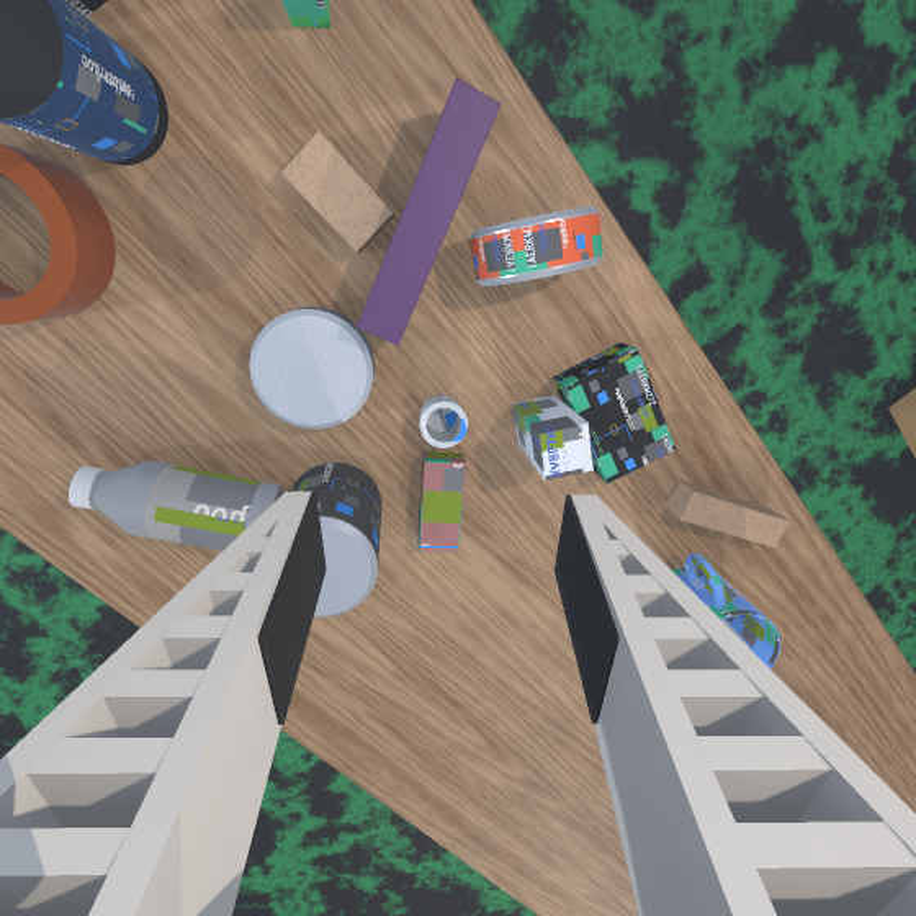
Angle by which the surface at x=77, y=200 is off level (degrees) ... 90
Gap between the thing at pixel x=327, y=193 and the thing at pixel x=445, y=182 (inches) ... 0.2
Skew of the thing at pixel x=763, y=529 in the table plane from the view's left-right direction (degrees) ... 19
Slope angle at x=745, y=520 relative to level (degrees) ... 0
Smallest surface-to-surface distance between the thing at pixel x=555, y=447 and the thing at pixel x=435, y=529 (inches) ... 1.8
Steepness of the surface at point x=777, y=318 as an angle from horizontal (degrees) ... 0
